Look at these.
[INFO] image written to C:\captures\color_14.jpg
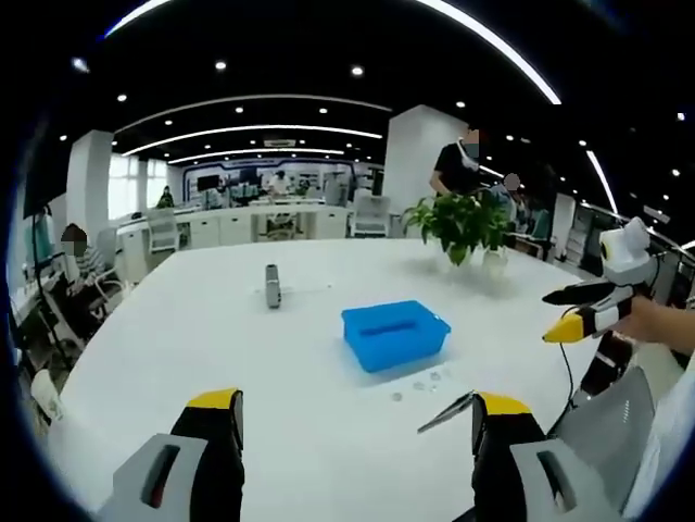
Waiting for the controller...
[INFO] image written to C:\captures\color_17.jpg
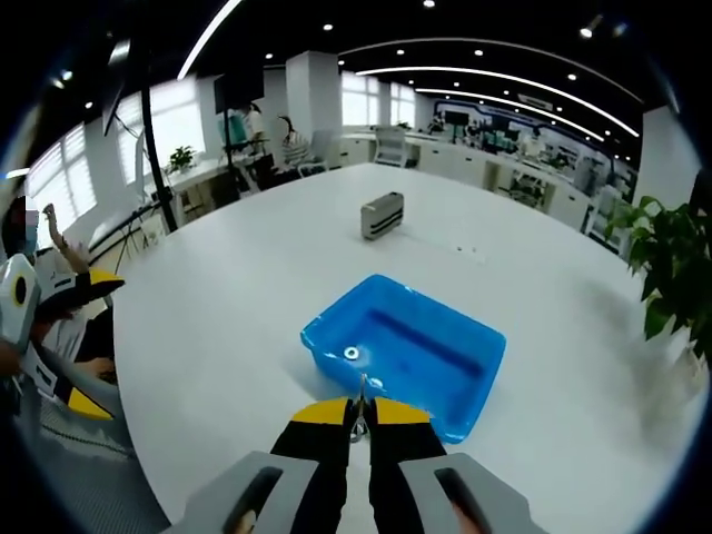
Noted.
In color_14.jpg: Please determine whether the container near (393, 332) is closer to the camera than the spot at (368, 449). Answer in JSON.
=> {"value": false}
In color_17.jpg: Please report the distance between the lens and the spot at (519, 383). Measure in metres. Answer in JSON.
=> {"value_m": 0.206}
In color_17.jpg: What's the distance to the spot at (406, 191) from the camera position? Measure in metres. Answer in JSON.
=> {"value_m": 0.691}
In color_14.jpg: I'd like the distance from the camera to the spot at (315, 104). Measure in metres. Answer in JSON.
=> {"value_m": 3.303}
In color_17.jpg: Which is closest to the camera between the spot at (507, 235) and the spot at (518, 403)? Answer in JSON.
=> {"value": "spot at (518, 403)"}
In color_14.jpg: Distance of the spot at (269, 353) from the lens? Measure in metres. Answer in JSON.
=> {"value_m": 0.360}
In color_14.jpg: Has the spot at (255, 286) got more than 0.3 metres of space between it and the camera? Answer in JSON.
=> {"value": true}
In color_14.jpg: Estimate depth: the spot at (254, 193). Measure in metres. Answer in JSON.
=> {"value_m": 4.648}
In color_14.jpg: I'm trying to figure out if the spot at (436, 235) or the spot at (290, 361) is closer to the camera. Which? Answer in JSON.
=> {"value": "spot at (290, 361)"}
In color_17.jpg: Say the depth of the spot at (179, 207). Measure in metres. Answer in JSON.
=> {"value_m": 1.490}
